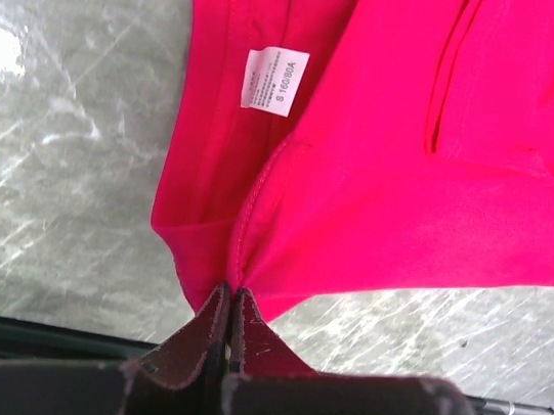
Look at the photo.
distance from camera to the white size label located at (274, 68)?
The depth is 17.0 centimeters.

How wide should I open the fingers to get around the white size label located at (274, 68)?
The white size label located at (274, 68): about 2.3 centimeters.

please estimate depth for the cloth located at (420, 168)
21.5 centimeters.

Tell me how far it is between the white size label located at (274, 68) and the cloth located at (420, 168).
Somewhere around 9.9 centimeters.

